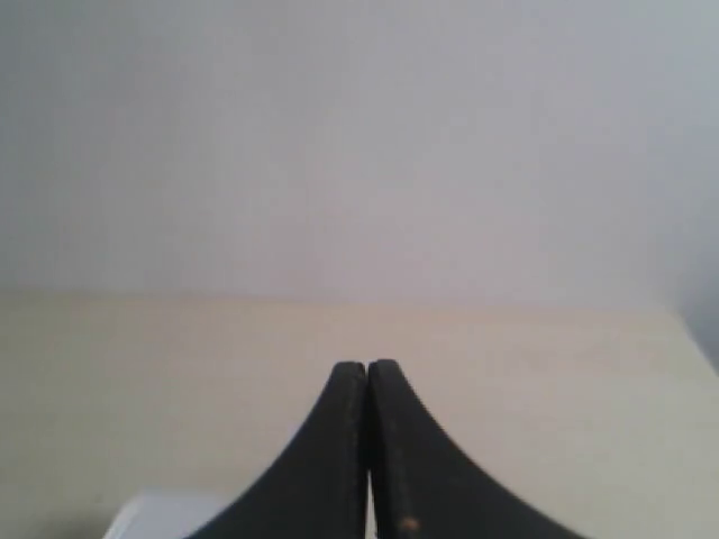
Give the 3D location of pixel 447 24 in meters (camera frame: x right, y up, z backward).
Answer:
(0.102, 0.257, -0.637)

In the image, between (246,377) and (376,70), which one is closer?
(376,70)

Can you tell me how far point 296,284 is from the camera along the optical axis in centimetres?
87.4

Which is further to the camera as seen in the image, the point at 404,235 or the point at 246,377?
the point at 404,235

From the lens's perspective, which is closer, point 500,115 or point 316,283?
point 500,115

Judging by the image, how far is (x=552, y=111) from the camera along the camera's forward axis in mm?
681

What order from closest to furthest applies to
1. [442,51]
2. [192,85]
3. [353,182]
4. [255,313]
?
[442,51]
[192,85]
[353,182]
[255,313]

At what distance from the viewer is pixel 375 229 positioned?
0.80m

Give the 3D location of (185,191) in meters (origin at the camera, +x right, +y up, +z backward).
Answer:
(-0.248, 0.083, -0.802)

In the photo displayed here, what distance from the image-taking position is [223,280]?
889mm

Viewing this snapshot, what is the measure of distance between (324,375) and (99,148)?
1.450ft

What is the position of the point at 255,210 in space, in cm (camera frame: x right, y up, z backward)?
(-14.9, 5.6, -80.7)

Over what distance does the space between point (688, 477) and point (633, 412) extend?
0.304 ft

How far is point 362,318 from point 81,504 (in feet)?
1.39

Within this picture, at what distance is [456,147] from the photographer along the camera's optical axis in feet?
2.35

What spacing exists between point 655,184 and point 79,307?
856 mm

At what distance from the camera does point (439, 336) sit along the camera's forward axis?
2.619ft

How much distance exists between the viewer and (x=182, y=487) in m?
0.59

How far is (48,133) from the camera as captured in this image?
771mm

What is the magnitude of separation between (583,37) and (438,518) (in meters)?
0.67

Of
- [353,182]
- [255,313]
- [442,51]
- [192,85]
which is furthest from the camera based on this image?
[255,313]

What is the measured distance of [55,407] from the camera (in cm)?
69.7

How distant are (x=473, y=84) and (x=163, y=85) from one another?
1.281 feet
